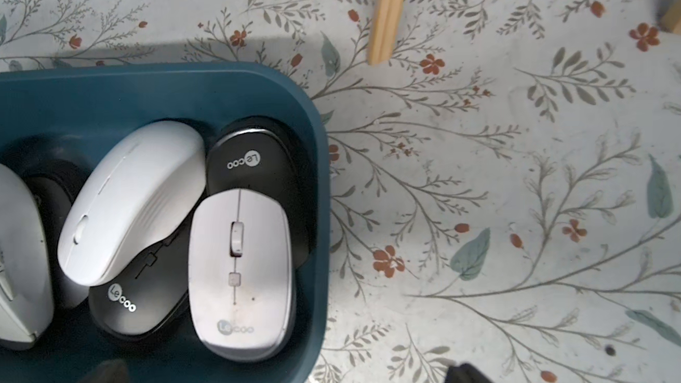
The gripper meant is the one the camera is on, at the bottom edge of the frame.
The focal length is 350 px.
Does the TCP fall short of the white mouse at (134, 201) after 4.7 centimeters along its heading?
Yes
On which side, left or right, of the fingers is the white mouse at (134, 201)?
left
